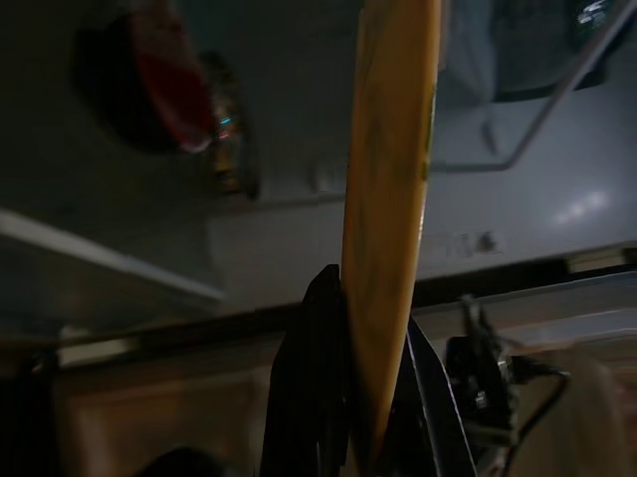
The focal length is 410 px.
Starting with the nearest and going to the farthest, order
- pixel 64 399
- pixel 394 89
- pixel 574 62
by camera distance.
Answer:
pixel 394 89, pixel 574 62, pixel 64 399

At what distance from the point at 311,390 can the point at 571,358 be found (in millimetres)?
465

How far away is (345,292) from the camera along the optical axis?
8.0 centimetres

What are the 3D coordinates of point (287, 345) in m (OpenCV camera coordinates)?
(-0.007, 0.021, 0.075)

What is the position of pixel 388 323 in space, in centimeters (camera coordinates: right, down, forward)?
(1.0, 1.3, 6.1)

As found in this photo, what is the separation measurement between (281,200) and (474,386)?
0.337 meters

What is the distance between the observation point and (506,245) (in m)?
0.490

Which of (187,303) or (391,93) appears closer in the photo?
(391,93)

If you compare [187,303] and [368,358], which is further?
[187,303]

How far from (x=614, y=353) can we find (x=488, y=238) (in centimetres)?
17.6

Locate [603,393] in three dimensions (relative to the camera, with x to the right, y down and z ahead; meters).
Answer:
(0.282, 0.159, 0.405)

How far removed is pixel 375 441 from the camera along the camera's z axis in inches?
2.62

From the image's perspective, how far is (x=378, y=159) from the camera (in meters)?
0.063

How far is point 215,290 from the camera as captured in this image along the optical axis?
20.04 inches

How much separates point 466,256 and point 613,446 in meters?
0.233

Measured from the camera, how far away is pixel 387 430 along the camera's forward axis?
6.6 cm

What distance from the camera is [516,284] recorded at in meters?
0.481

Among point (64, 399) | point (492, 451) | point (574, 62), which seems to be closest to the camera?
point (492, 451)

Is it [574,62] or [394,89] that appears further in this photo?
[574,62]

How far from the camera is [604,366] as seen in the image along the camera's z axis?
418 mm

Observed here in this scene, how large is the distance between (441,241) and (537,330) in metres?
0.145

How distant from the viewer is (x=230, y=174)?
18.97 inches

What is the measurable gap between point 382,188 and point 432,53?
0.064ft
